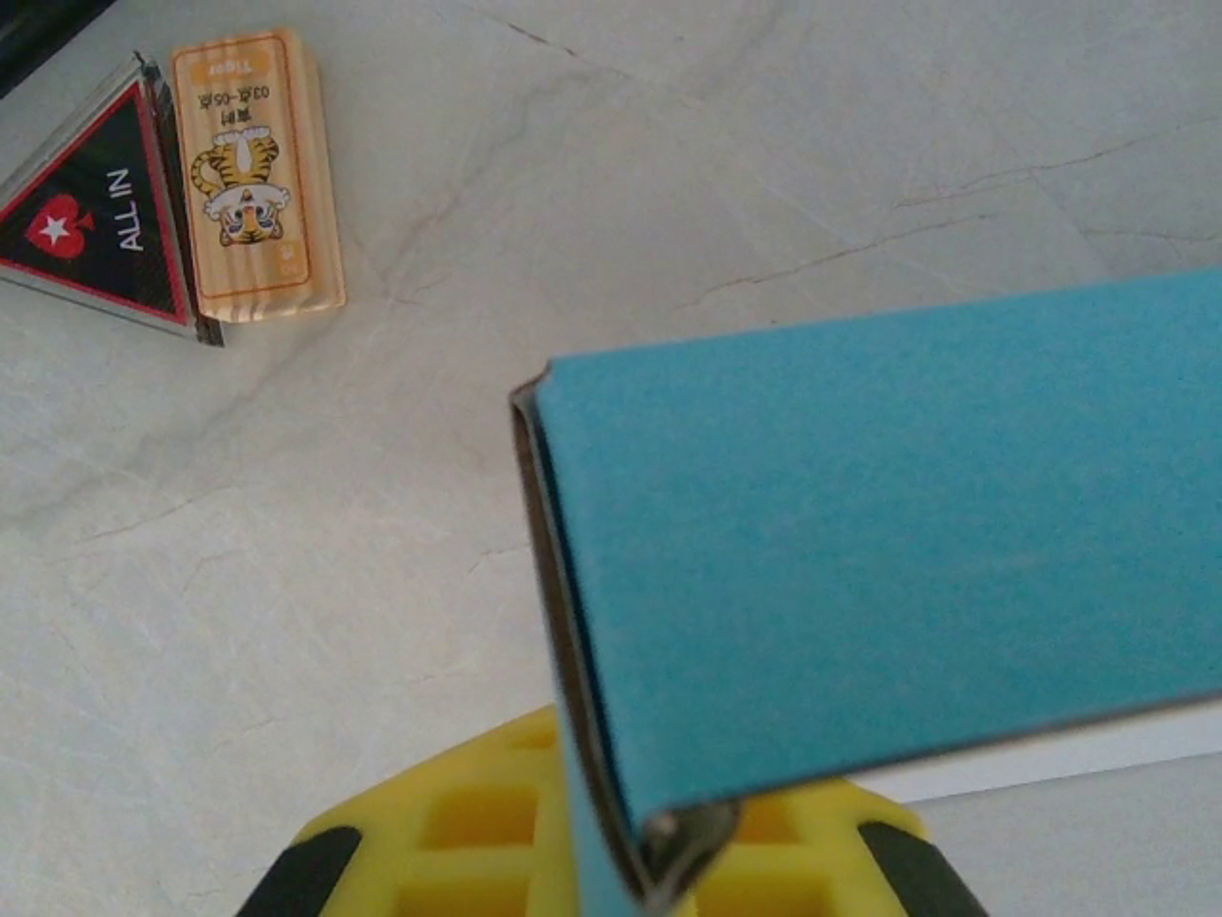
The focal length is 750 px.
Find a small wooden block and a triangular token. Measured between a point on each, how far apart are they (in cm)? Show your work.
Small wooden block: pixel (252, 134), depth ≈ 16.4 cm
Triangular token: pixel (86, 209), depth ≈ 17.4 cm
Difference across the image ≈ 4.6 cm
Depth difference = 17.4 - 16.4 = 1.0 cm
Total distance = √(difference across the image² + depth difference²) = √(4.6² + 1.0²) = 4.7 cm
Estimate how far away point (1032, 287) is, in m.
0.164
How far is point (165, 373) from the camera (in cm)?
18.1
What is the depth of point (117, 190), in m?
0.173
